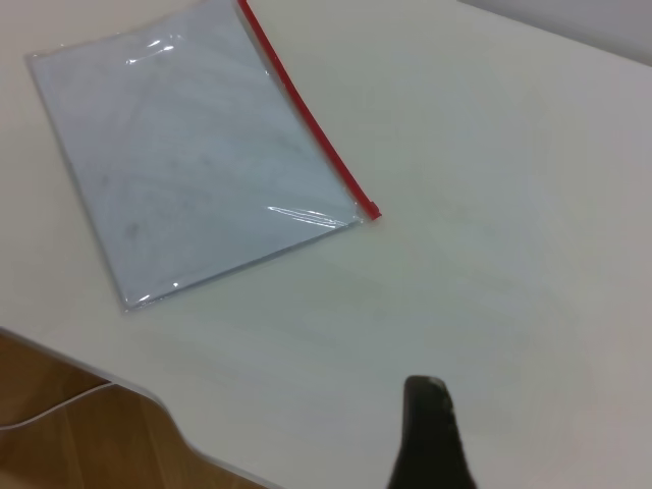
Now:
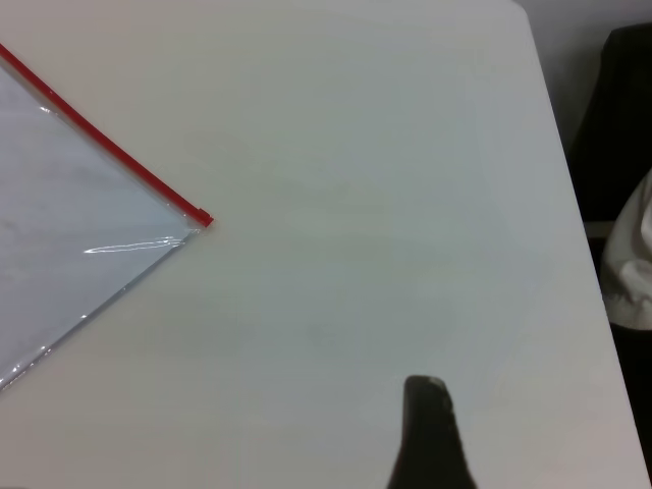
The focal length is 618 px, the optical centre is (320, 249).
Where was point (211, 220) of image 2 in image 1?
[379, 215]
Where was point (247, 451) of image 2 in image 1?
[348, 433]
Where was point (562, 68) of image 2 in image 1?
out of view
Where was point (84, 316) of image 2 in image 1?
[245, 261]
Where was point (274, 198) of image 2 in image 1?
[443, 214]
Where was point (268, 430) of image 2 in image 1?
[373, 422]
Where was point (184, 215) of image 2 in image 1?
[356, 203]
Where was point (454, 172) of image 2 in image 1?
[631, 247]
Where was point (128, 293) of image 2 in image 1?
[288, 255]
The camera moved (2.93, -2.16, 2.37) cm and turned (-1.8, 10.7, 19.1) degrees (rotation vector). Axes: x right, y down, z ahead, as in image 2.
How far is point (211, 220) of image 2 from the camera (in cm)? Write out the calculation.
Match in image 1: (379, 215)
Lens distortion: small
With the camera's turn undone = (379, 215) rotated by (1.8, -10.7, -19.1) degrees = (248, 197)
Parallax in x = 248 - 211 = 37 px
Pixels from centre = 248 - 320 = -72 px
Depth = (focal length · move right - pixels from centre · move ahead) / parallax = (618 · 2.93 - (-72) · 2.37) / 37 = (1810.74 - (-170.64)) / 37 = 1981.38 / 37 = 53.6 cm
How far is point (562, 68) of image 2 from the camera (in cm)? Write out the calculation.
Match in image 1: out of view, so can't triangulate
Depth ≈ 93.9 cm
